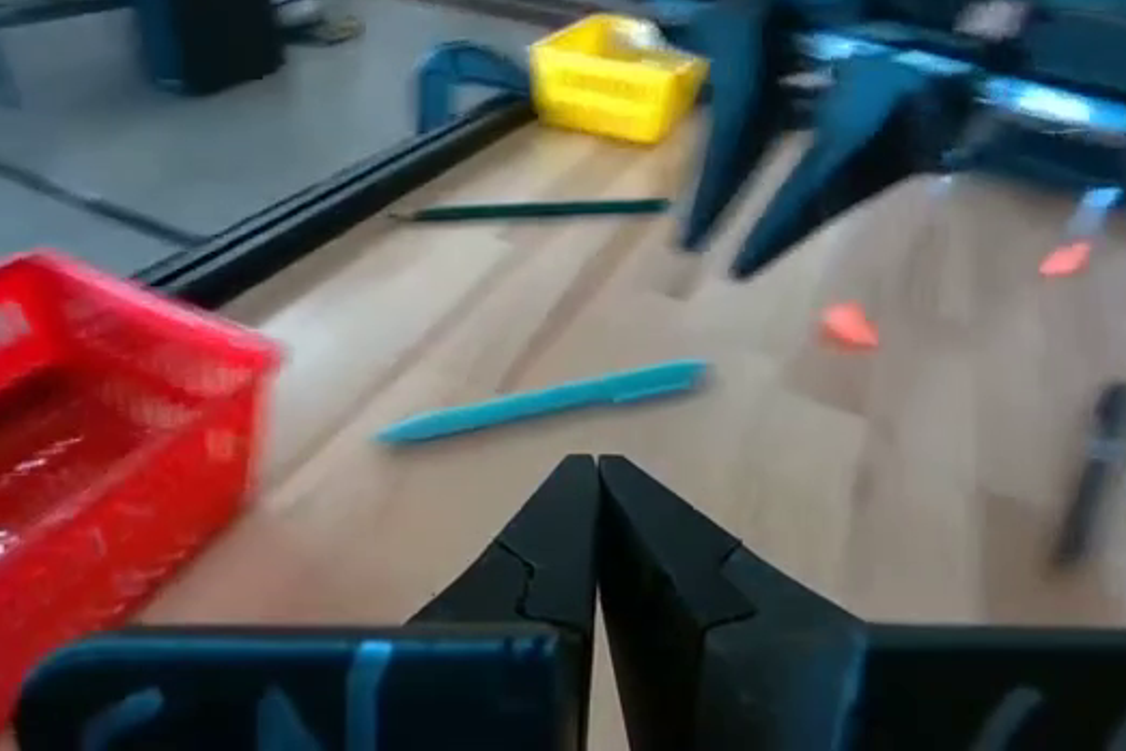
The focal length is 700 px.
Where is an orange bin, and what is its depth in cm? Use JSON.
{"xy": [57, 397], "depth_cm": 24.8}
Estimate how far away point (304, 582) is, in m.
0.213
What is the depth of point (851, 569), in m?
0.234
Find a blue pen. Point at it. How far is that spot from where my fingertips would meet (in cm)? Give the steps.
Where the fingertips would meet: pixel (607, 491), depth ~ 11.0 cm
Blue pen: pixel (664, 377), depth ~ 29.8 cm
Forward = object depth - fingertip depth = 29.8 - 11.0 = 18.8 cm
Right of the fingertips ~ 4.2 cm
Down from the fingertips ~ -1.6 cm
Distance = sqrt(forward**2 + right**2 + down**2) = sqrt(18.8**2 + 4.2**2 + (-1.6)**2) = 19.3 cm
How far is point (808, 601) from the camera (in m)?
0.062
